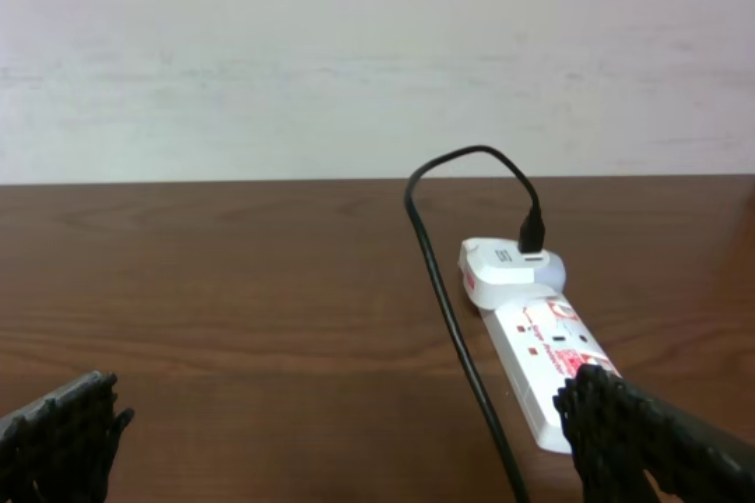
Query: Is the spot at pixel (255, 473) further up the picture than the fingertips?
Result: no
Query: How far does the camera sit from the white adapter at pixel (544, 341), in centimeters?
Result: 30.5
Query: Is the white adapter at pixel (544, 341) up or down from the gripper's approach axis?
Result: down
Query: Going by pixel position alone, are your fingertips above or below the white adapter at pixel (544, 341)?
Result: below
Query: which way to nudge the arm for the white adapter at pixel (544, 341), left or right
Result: right
